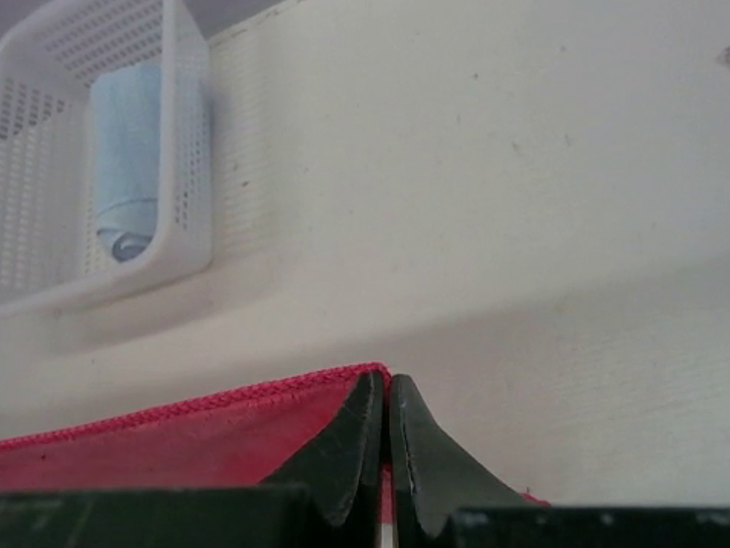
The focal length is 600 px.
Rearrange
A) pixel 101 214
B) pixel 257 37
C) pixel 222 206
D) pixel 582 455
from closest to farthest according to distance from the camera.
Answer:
pixel 582 455 → pixel 101 214 → pixel 222 206 → pixel 257 37

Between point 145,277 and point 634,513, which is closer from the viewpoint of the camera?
point 634,513

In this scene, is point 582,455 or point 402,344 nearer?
point 582,455

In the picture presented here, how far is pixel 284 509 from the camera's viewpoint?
3.4cm

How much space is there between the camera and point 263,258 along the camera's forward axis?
1.894ft

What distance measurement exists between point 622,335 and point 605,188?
11.3 centimetres

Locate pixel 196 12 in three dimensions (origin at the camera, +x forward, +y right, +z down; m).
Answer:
(0.688, -0.186, -0.288)

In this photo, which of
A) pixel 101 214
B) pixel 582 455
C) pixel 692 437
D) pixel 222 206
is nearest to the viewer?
pixel 692 437

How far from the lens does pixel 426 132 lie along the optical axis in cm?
53.5

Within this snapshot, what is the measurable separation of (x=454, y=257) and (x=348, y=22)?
28.2 cm

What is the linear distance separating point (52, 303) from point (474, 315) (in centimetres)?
37.3

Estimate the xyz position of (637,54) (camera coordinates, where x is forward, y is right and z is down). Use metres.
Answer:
(0.467, 0.212, -0.171)

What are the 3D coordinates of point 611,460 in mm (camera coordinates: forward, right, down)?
(391, 167, 126)

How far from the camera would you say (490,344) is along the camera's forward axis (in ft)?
1.48

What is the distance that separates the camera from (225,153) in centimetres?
64.0

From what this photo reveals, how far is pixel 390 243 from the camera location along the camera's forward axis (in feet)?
1.70

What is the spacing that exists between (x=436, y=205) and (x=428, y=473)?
1.439 feet

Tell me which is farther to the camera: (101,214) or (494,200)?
(101,214)

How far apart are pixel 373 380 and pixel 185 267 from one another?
48.0 cm

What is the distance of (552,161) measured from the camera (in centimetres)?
47.3

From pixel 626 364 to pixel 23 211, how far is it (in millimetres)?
621

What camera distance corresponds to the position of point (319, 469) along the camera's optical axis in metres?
0.08

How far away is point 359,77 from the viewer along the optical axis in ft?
1.93
